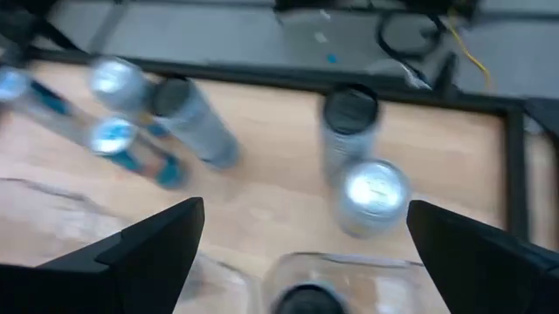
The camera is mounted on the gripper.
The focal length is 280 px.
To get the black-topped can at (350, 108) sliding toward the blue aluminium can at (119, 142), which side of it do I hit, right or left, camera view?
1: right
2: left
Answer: 1
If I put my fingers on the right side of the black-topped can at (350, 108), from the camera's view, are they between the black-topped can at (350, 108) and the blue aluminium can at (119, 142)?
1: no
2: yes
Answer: 1
